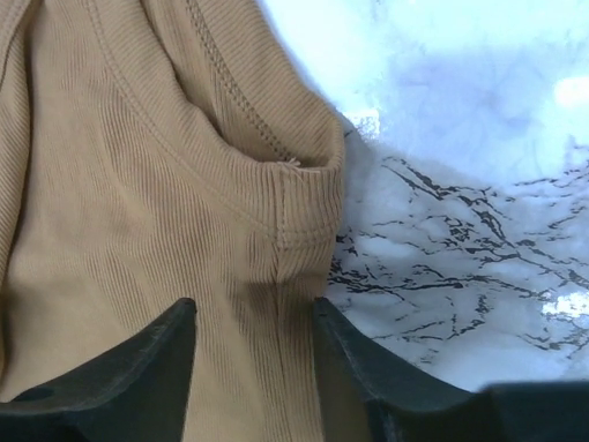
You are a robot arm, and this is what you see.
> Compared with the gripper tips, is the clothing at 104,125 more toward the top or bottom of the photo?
top
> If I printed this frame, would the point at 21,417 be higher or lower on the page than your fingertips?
lower
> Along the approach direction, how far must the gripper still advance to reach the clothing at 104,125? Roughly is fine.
7 centimetres
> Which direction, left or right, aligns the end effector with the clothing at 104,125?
left
